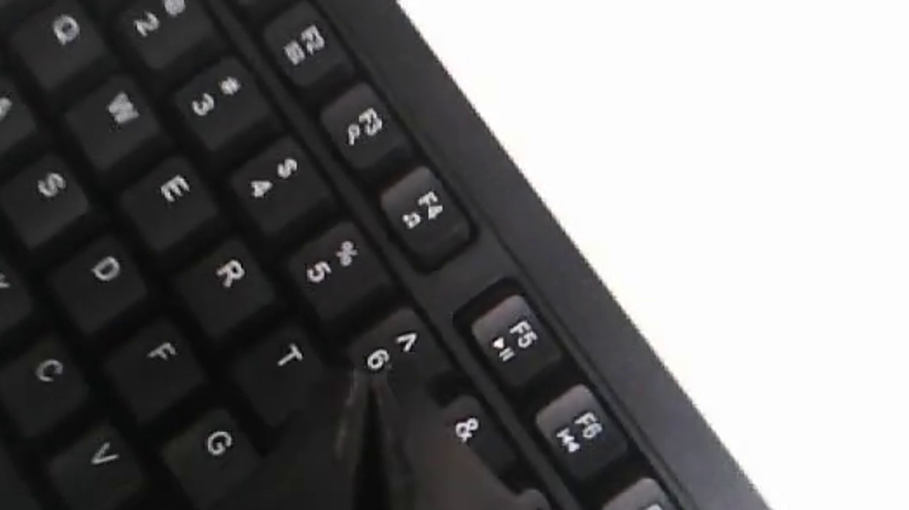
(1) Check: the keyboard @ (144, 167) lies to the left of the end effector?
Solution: yes
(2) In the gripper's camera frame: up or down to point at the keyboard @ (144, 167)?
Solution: up
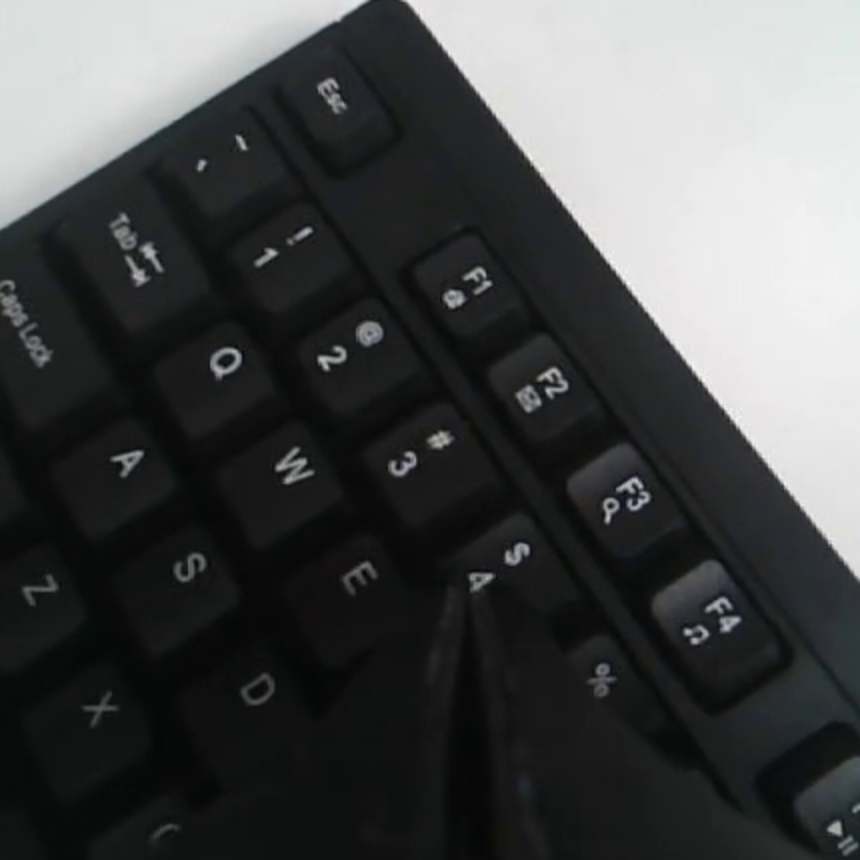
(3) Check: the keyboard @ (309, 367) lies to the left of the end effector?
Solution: yes
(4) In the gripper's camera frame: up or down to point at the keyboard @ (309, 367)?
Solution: up
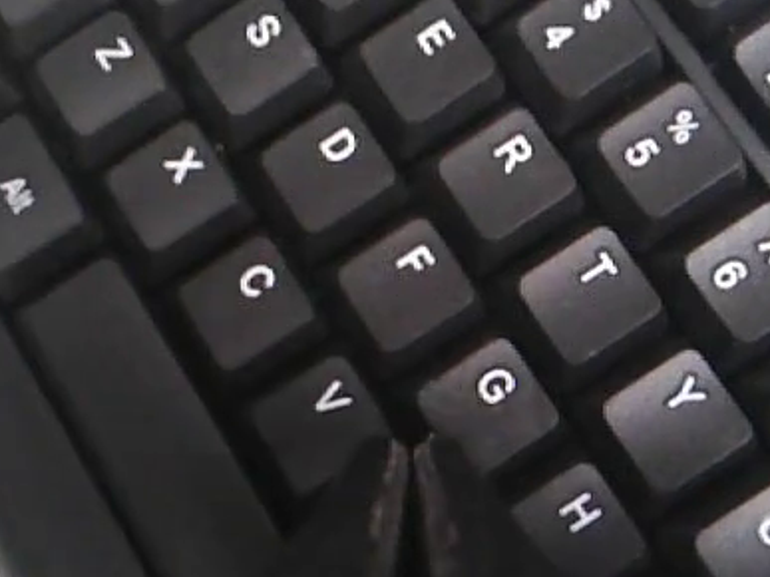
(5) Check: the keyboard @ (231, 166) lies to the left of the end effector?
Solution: yes
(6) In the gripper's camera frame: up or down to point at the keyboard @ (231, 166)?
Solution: up
